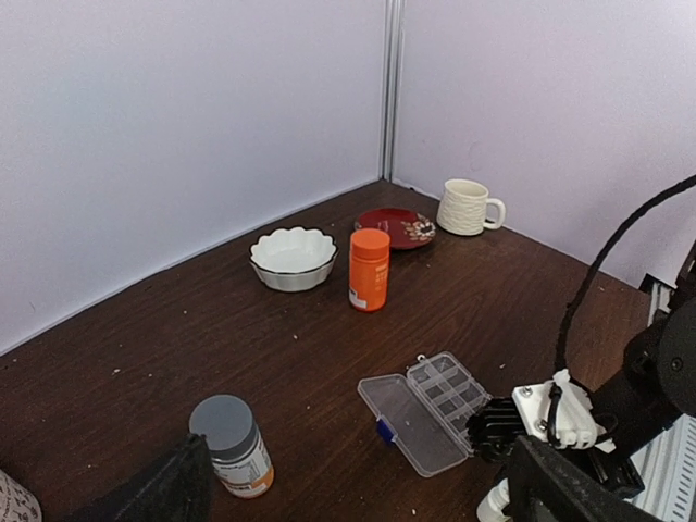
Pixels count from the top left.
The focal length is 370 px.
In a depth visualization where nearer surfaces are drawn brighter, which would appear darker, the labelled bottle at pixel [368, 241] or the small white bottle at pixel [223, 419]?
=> the labelled bottle
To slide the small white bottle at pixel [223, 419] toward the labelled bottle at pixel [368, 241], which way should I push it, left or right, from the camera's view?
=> right
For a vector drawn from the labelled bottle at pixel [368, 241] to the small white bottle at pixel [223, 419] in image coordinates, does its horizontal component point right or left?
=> left
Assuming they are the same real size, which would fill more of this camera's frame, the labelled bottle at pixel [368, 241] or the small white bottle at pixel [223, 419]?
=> the small white bottle
